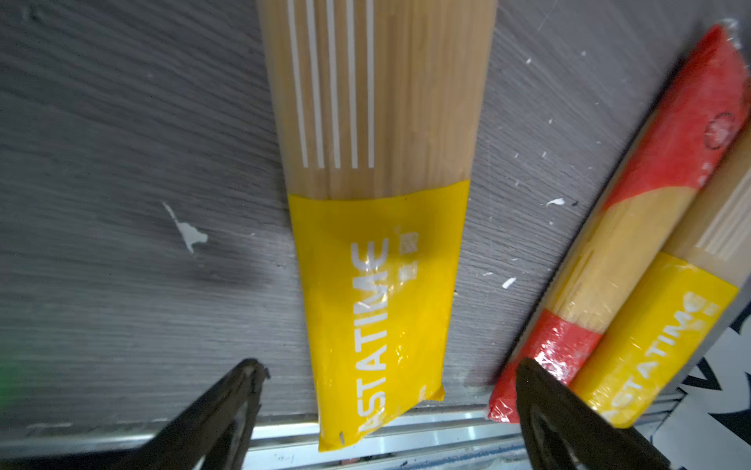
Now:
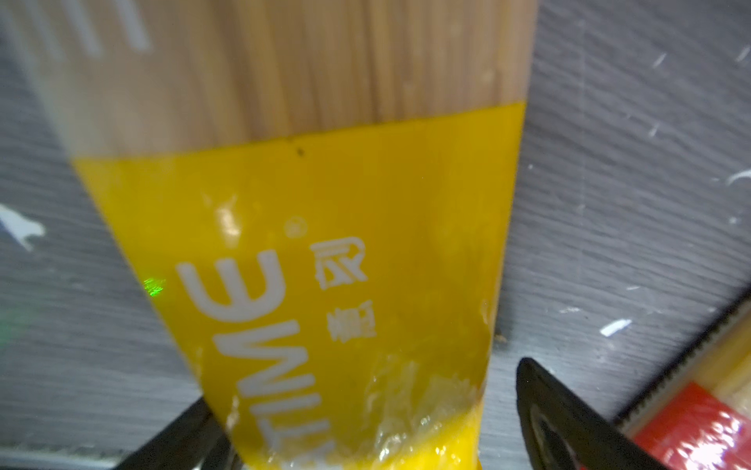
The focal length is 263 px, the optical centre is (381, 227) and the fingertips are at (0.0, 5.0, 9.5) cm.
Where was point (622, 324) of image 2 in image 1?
[512, 281]
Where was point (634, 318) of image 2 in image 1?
[517, 276]
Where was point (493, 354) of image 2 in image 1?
[452, 304]
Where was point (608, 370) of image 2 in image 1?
[507, 310]
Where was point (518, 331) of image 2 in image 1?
[463, 289]
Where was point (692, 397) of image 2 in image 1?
[545, 316]
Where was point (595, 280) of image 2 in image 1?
[498, 256]
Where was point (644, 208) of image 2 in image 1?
[516, 218]
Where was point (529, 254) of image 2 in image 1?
[468, 243]
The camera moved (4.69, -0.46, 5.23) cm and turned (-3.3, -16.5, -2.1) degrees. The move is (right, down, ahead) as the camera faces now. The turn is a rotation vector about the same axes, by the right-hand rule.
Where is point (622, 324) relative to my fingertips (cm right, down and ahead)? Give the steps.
Same point in image 1: (512, 281)
Lens distortion: small
Without the rotation = (512, 281) rotated by (3.3, 16.5, 2.1) degrees = (621, 283)
Shift in y = 283 - 324 = -41 px
Pixels from centre = 283 - 227 = 56 px
Depth = (focal length * move down - pixels from centre * move ahead) / shift = (263 * (-0.46) - 56 * 5.23) / (-41) = (-120.98 - 292.88) / (-41) = -413.86 / (-41) = 10.1 cm
Right of the camera ≈ 9.3 cm
Down from the camera ≈ 3.5 cm
Offset = (right, down, depth) - fingertips = (9.3, 3.5, 10.1) - (0.0, 5.0, 9.5) = (9.3, -1.5, 0.6) cm
Would closing now pinch that exact spot? no
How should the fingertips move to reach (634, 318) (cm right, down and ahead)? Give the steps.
Same point in image 1: (517, 276)
Lens distortion: small
Without the rotation = (517, 276) rotated by (3.3, 16.5, 2.1) degrees = (629, 277)
Shift in y = 277 - 318 = -41 px
Pixels from centre = 277 - 227 = 50 px
Depth = (focal length * move down - pixels from centre * move ahead) / shift = (263 * (-0.46) - 50 * 5.23) / (-41) = (-120.98 - 261.5) / (-41) = -382.48 / (-41) = 9.3 cm
Right of the camera ≈ 9.0 cm
Down from the camera ≈ 3.0 cm
Offset = (right, down, depth) - fingertips = (9.0, 3.0, 9.3) - (0.0, 5.0, 9.5) = (9.0, -2.0, -0.2) cm
Would closing now pinch that exact spot? no
